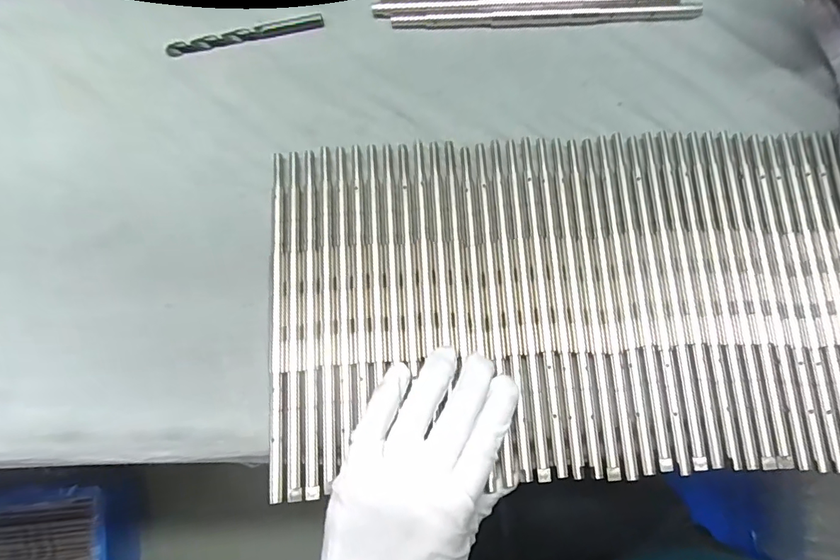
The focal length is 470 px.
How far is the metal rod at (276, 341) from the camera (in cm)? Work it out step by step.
Edges: (281, 154), (278, 501)
True size ≈ 20.5 cm
Size in pixels = sqrt((281 - 278)^2 + (501 - 154)^2) = 347 px
Distance from the camera = focal length * true size / size in pixels = 470 * 20.5 / 347 = 27.8 cm
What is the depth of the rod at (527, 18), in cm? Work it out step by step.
Edges: (391, 24), (702, 12)
True size ≈ 21.2 cm
Size in pixels = sqrt((702 - 391)^2 + (24 - 12)^2) = 311 px
Distance from the camera = focal length * true size / size in pixels = 470 * 21.2 / 311 = 32.0 cm
